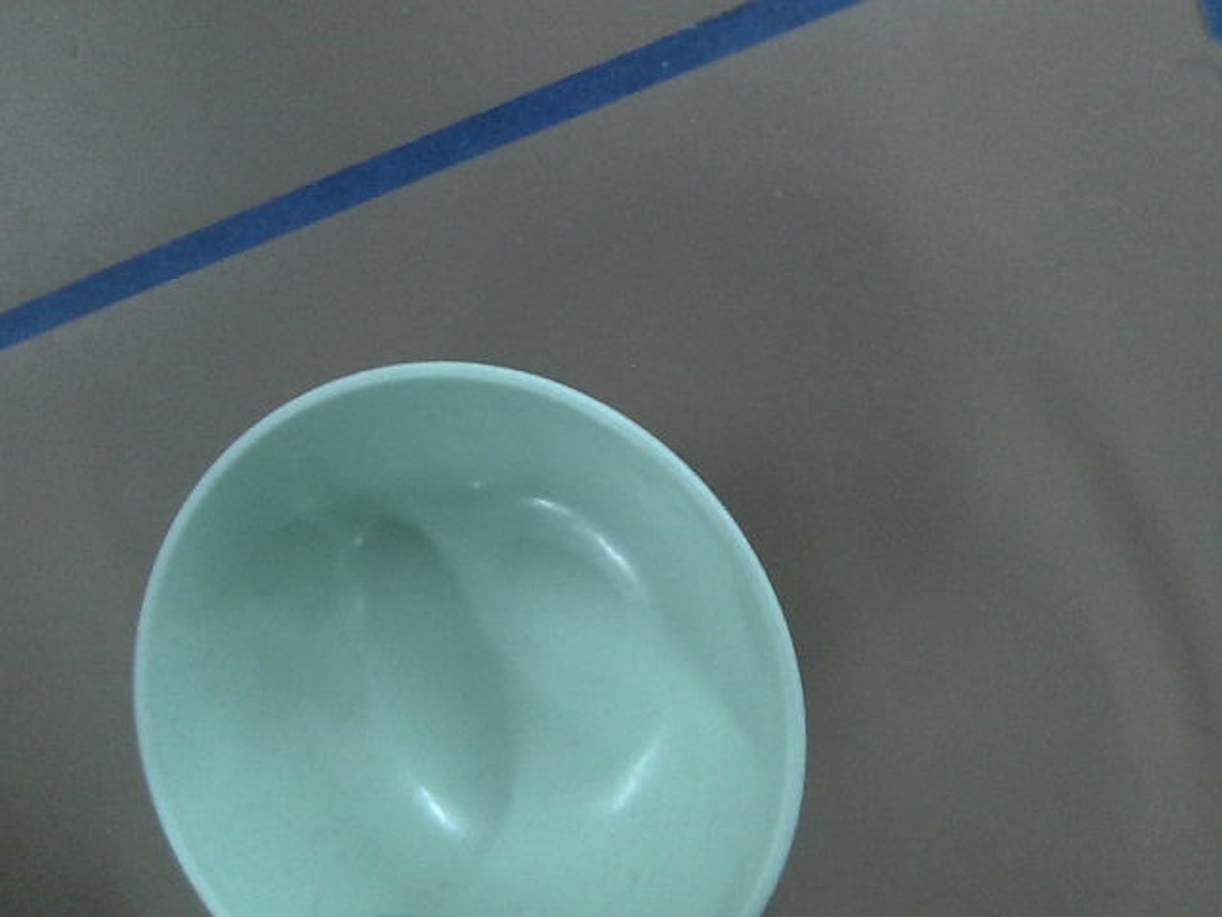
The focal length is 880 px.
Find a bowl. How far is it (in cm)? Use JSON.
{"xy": [468, 669], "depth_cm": 21.1}
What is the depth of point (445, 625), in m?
0.212
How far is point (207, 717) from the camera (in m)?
0.192
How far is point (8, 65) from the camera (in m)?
0.248
